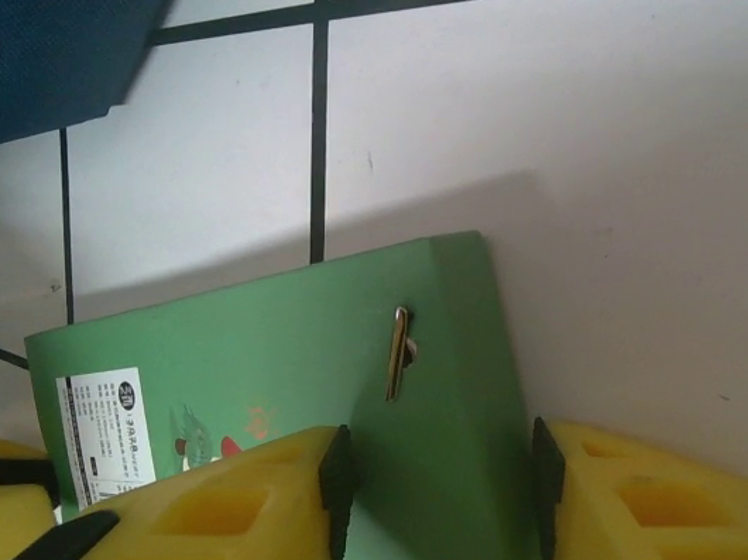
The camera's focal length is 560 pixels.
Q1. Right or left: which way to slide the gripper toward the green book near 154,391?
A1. Going by the photo, left.

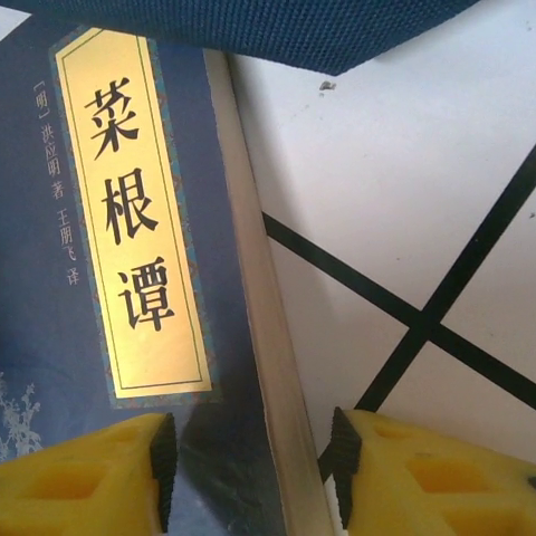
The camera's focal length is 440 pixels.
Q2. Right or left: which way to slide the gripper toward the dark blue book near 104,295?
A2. Going by the photo, left.

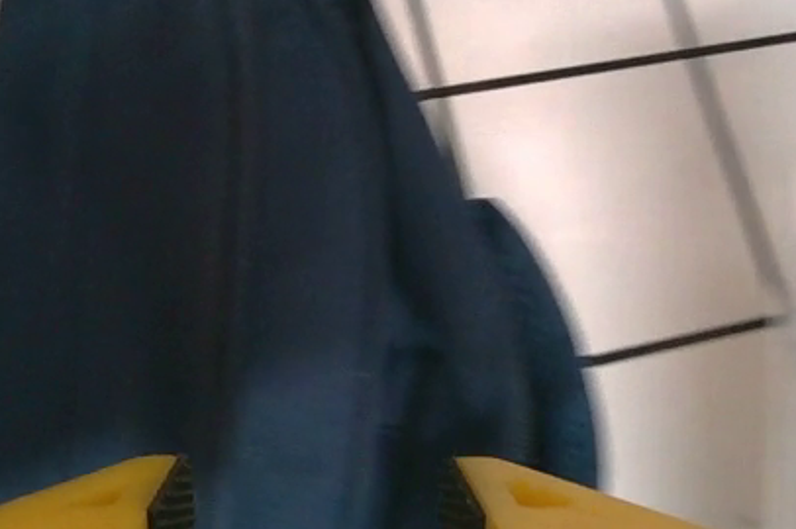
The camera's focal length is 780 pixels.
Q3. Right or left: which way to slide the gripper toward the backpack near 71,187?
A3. Going by the photo, left.

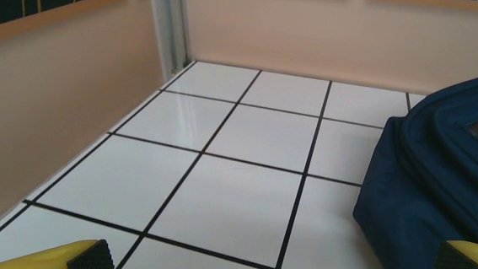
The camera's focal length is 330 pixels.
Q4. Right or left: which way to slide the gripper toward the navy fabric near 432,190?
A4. Going by the photo, right.

